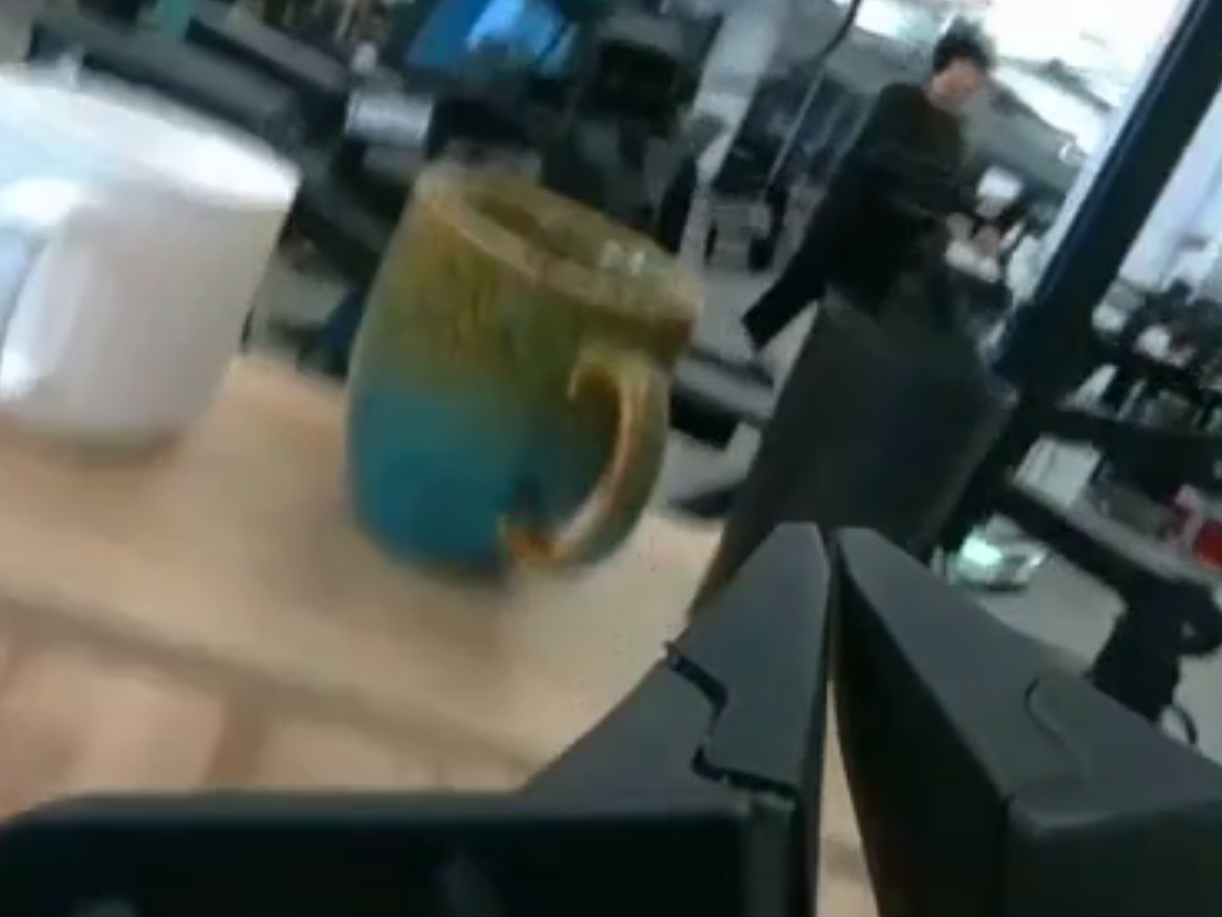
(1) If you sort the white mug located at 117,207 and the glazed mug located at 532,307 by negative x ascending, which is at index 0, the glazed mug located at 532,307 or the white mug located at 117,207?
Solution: The glazed mug.
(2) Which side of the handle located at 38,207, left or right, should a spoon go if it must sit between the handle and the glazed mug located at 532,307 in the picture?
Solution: Right.
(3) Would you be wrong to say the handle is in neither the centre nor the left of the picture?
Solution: Yes.
